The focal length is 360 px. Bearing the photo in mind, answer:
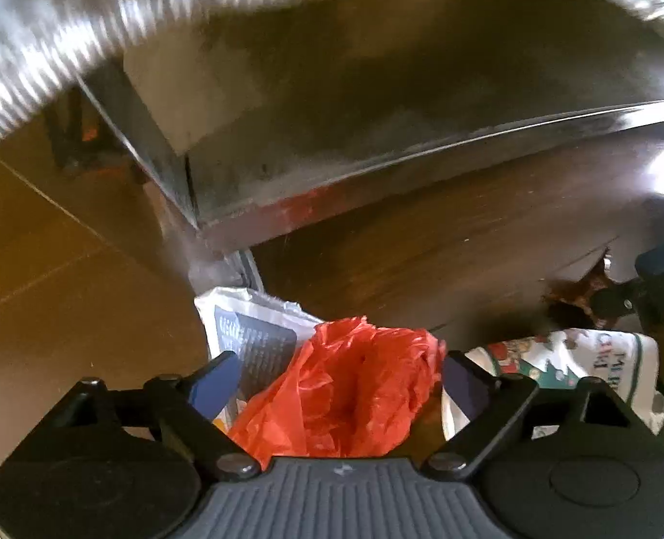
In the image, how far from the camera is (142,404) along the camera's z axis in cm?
8.3

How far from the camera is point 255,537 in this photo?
0.132 feet

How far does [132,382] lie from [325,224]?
16.8cm

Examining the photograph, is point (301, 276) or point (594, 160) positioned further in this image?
point (594, 160)

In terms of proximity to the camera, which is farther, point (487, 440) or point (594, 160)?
point (594, 160)

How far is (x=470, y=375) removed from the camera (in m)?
0.11

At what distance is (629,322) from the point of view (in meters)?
0.21

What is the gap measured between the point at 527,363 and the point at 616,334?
0.289 feet

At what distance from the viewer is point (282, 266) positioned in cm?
23.0

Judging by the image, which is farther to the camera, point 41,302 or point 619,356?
point 41,302

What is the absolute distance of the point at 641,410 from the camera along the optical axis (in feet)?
0.59

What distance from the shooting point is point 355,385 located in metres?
0.17

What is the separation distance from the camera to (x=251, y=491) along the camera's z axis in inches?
2.00

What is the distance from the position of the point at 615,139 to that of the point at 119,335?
472 millimetres

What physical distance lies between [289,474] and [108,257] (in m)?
0.24

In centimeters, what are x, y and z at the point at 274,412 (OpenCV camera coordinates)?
(-2.3, 5.7, 13.7)

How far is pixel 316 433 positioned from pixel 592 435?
0.375 feet

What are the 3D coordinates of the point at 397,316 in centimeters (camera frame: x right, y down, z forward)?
(4.1, 2.9, 22.2)

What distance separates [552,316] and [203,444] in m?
0.24

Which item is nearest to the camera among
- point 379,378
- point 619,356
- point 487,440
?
point 487,440

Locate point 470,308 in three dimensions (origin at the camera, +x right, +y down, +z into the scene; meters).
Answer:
(0.090, 0.025, 0.223)

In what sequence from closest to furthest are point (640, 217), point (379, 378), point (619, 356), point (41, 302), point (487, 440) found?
point (487, 440)
point (379, 378)
point (619, 356)
point (41, 302)
point (640, 217)

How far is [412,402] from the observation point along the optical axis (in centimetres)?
16.8
